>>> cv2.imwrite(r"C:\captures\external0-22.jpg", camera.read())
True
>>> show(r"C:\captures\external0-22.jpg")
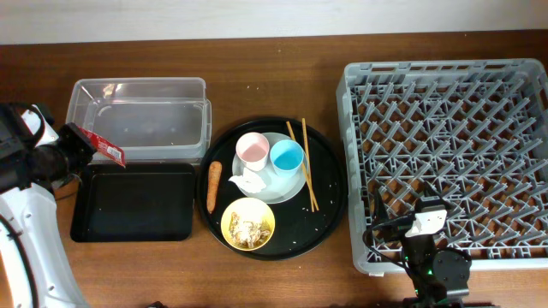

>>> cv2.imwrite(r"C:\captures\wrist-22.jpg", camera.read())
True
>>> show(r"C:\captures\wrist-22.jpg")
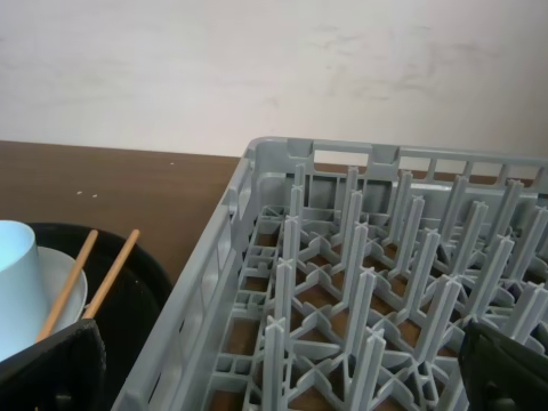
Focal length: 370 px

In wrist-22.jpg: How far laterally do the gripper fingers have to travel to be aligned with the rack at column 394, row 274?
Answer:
right: 113 millimetres
